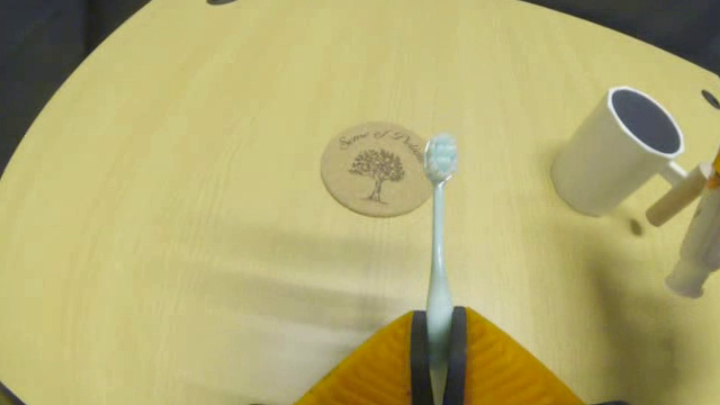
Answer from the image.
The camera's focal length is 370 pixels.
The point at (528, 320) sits 24 centimeters from the camera.
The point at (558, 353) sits 22 centimeters from the camera.
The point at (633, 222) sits 29 centimeters from the camera.
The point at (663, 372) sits 21 centimeters from the camera.
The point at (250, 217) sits 27 centimeters from the camera.
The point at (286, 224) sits 27 centimeters from the camera.
